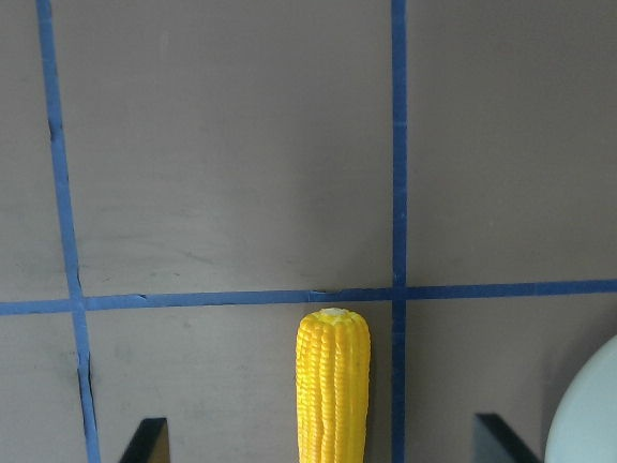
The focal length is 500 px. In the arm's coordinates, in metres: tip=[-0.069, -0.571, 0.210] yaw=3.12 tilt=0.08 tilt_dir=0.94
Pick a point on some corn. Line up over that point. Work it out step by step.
Corn: pixel (332, 342)
Spot straight below the gripper: (306, 281)
Offset right in the image ≈ 0.017 m
Offset up in the image ≈ -0.031 m
Image right, in the arm's axes = (cos(yaw), sin(yaw)) = (cos(3.12), sin(3.12)) = (-1.000, 0.022)
Image up, in the arm's axes = (-sin(yaw), cos(yaw)) = (-0.022, -1.000)
Move = offset right * image right + offset up * image up = 0.017 * (-1.000, 0.022) + (-0.031) * (-0.022, -1.000) = (-0.016, 0.031) m
New position = tip + move = (-0.069, -0.571) + (-0.016, 0.031) = (-0.085, -0.540) m
Distance to move = sqrt((-0.016)^2 + 0.031^2) = 0.035 m
Already lined up (within 0.02 m)? 0.035 >= 0.02, so no
